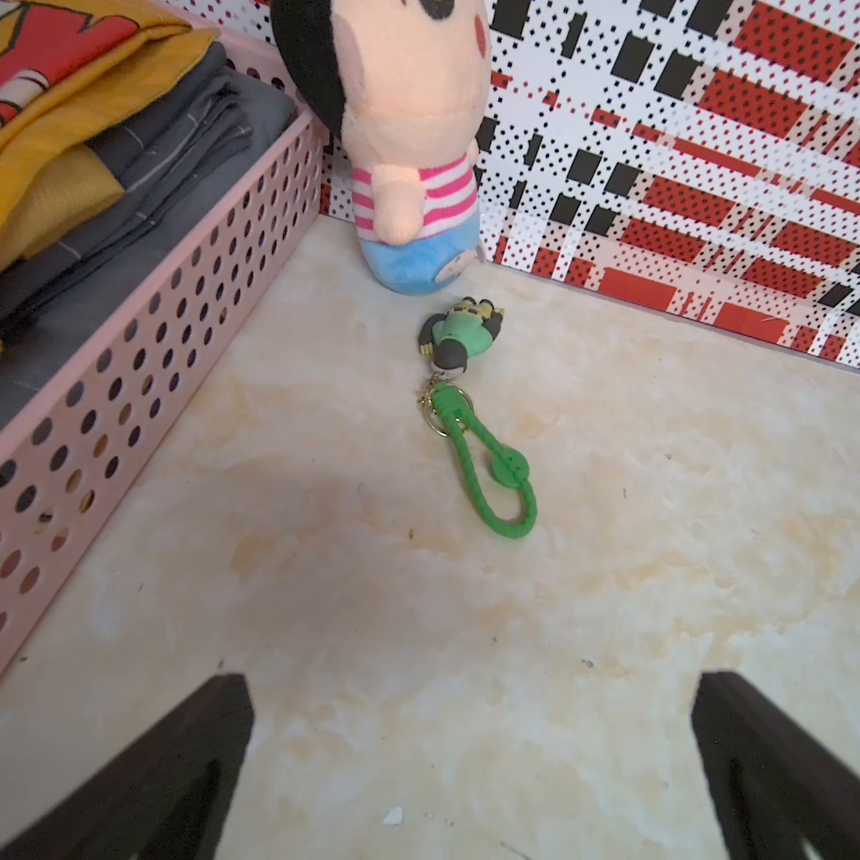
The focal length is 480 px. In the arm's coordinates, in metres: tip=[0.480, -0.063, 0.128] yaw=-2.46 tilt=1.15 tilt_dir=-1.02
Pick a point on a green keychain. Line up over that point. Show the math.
Green keychain: pixel (461, 332)
Spot straight below the gripper: (390, 761)
Error right in the image ≈ 0.019 m
Error up in the image ≈ 0.202 m
Image right, in the arm's axes = (cos(yaw), sin(yaw)) = (cos(-2.46), sin(-2.46)) = (-0.777, -0.630)
Image up, in the arm's axes = (-sin(yaw), cos(yaw)) = (0.630, -0.777)
Move = error right * image right + error up * image up = 0.019 * (-0.777, -0.630) + 0.202 * (0.630, -0.777) = (0.112, -0.169) m
Target = tip + move = (0.480, -0.063) + (0.112, -0.169) = (0.592, -0.232) m
Distance to move = sqrt(0.112^2 + (-0.169)^2) = 0.203 m
Lined up before moving (within 0.02 m)? 0.203 >= 0.02, so no
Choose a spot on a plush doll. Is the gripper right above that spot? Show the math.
Plush doll: pixel (389, 67)
Spot straight below the gripper: (390, 761)
Error right in the image ≈ -0.041 m
Error up in the image ≈ 0.225 m
Image right, in the arm's axes = (cos(yaw), sin(yaw)) = (cos(-2.46), sin(-2.46)) = (-0.777, -0.630)
Image up, in the arm's axes = (-sin(yaw), cos(yaw)) = (0.630, -0.777)
Move = error right * image right + error up * image up = -0.041 * (-0.777, -0.630) + 0.225 * (0.630, -0.777) = (0.174, -0.149) m
Target = tip + move = (0.480, -0.063) + (0.174, -0.149) = (0.654, -0.212) m
Distance to move = sqrt(0.174^2 + (-0.149)^2) = 0.229 m
Lined up (within 0.02 m)? 0.229 >= 0.02, so no
